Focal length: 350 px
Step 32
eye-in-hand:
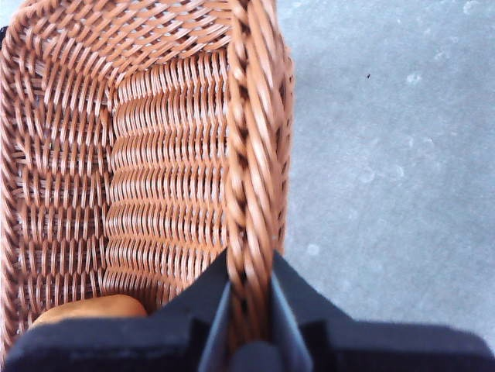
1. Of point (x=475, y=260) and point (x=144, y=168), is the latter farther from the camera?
no
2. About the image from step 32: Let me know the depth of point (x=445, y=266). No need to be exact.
0.28 metres
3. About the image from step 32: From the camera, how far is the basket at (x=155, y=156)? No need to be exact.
0.22 metres
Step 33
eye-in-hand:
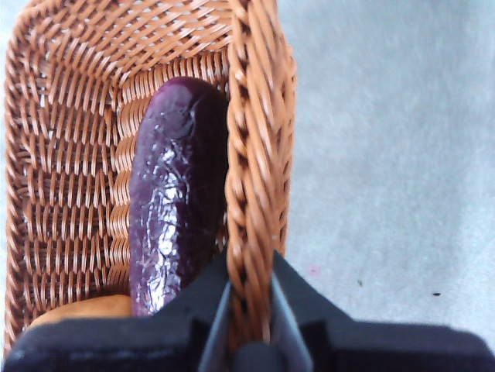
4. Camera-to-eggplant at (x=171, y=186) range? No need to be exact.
0.16 metres
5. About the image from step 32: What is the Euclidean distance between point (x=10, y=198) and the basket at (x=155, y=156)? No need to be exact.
0.08 metres
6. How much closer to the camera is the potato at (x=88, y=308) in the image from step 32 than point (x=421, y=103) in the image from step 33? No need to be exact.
0.07 metres
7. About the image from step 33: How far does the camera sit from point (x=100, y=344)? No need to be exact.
0.05 metres
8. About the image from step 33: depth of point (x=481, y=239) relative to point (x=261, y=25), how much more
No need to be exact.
0.14 metres
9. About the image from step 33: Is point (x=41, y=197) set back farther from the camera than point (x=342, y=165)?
no
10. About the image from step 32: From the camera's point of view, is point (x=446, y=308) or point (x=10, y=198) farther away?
point (x=446, y=308)
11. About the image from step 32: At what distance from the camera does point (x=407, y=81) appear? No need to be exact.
0.33 metres
